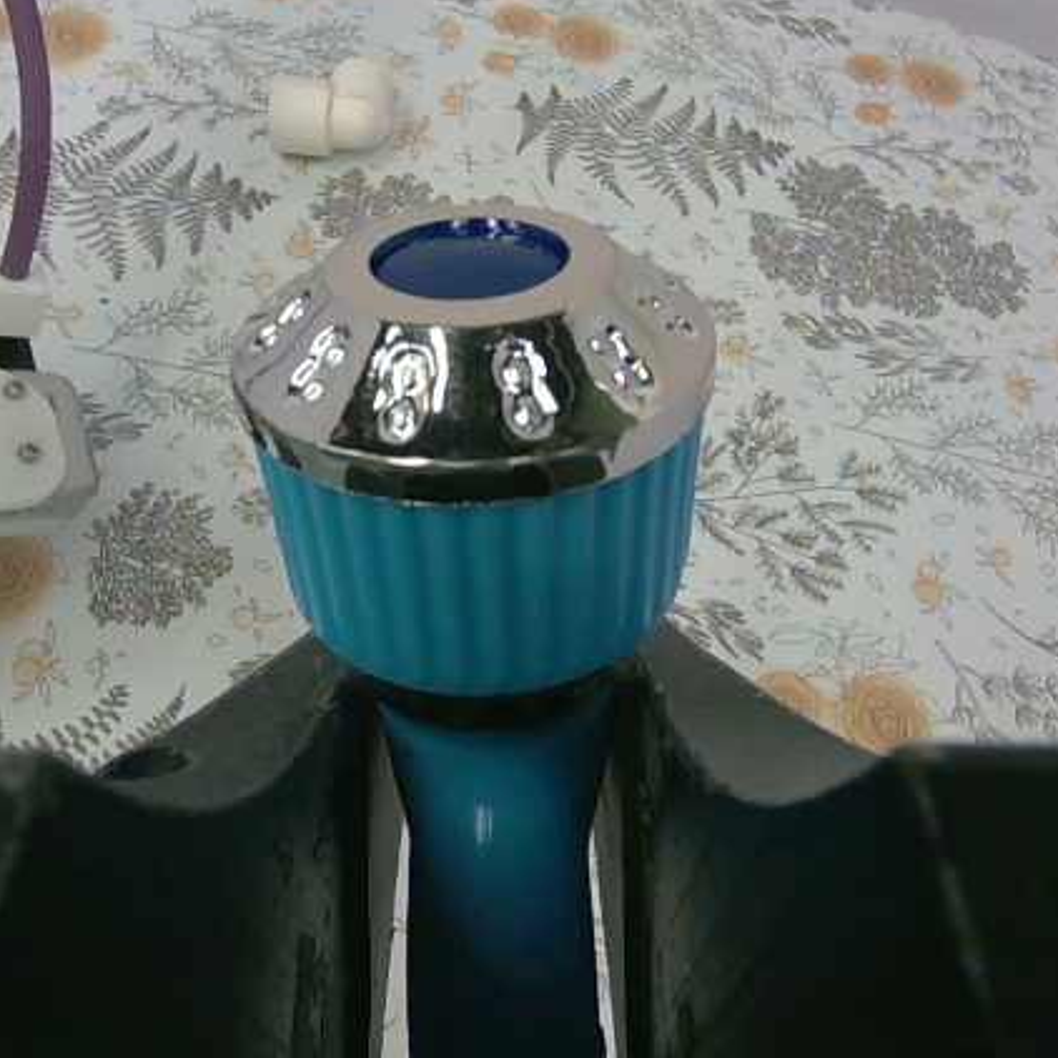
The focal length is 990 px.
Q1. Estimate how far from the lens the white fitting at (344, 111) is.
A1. About 48.3 centimetres

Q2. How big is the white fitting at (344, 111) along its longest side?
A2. About 5.9 centimetres

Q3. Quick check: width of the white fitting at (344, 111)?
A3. About 3.6 centimetres

